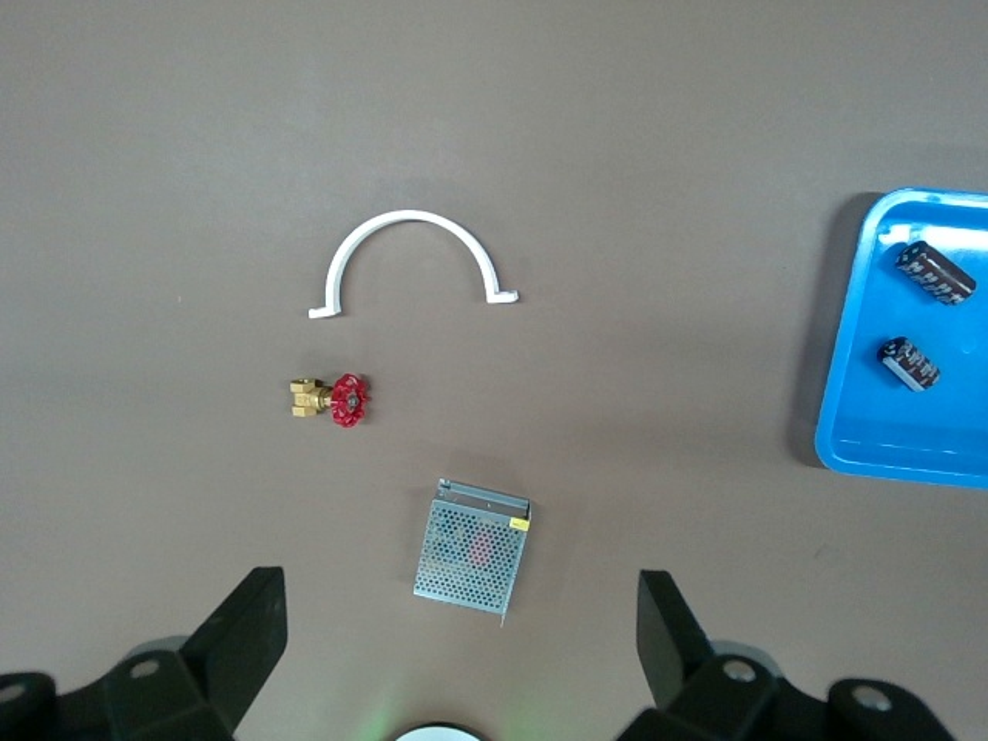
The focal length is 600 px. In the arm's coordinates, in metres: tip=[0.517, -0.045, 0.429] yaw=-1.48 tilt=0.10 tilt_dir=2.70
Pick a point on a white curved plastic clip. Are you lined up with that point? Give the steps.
White curved plastic clip: pixel (496, 297)
Where the gripper would land: (511, 362)
Error right in the picture ~ -0.012 m
Error up in the picture ~ 0.064 m
Picture right, in the arm's axes = (cos(yaw), sin(yaw)) = (cos(-1.48), sin(-1.48)) = (0.091, -0.996)
Picture up, in the arm's axes = (-sin(yaw), cos(yaw)) = (0.996, 0.091)
Move = error right * picture right + error up * picture up = -0.012 * (0.091, -0.996) + 0.064 * (0.996, 0.091) = (0.063, 0.018) m
Goal = tip + move = (0.517, -0.045) + (0.063, 0.018) = (0.580, -0.027) m
Distance to move = sqrt(0.063**2 + 0.018**2) = 0.066 m
Lined up (within 0.02 m)? 0.066 >= 0.02, so no
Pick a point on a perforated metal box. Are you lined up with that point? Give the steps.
Perforated metal box: pixel (479, 525)
Where the gripper would land: (511, 362)
Error right in the picture ~ -0.035 m
Error up in the picture ~ -0.160 m
Picture right, in the arm's axes = (cos(yaw), sin(yaw)) = (cos(-1.48), sin(-1.48)) = (0.091, -0.996)
Picture up, in the arm's axes = (-sin(yaw), cos(yaw)) = (0.996, 0.091)
Move = error right * picture right + error up * picture up = -0.035 * (0.091, -0.996) + (-0.160) * (0.996, 0.091) = (-0.163, 0.020) m
Goal = tip + move = (0.517, -0.045) + (-0.163, 0.020) = (0.354, -0.025) m
Distance to move = sqrt((-0.163)**2 + 0.020**2) = 0.164 m
Lined up (within 0.02 m)? 0.164 >= 0.02, so no
